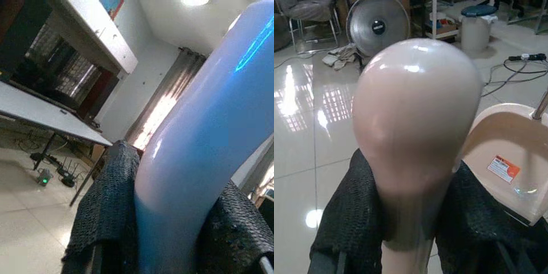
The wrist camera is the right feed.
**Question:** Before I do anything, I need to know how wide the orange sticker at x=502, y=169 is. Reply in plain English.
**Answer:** The orange sticker at x=502, y=169: about 4.1 centimeters.

